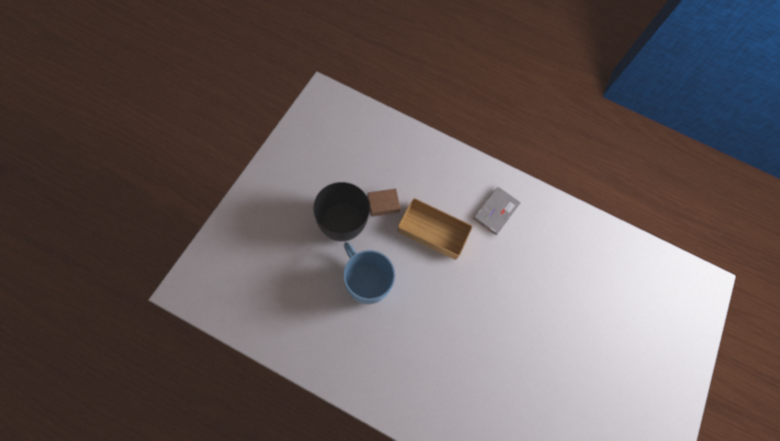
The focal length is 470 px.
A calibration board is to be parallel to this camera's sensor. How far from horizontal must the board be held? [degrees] About 22°.
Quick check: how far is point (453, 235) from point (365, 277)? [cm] About 20.7cm.
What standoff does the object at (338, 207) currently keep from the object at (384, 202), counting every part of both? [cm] About 1.4cm.
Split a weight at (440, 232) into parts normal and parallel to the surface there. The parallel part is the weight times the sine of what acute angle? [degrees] About 0°.
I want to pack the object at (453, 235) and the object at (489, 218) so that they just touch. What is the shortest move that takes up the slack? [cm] About 2.7cm.
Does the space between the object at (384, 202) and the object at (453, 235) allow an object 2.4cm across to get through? Nope.
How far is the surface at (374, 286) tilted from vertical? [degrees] About 90°.
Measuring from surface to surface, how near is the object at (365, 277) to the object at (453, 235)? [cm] About 8.1cm.
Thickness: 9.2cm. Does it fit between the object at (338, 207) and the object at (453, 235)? Nope.
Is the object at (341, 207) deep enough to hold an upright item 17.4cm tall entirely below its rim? Nope.
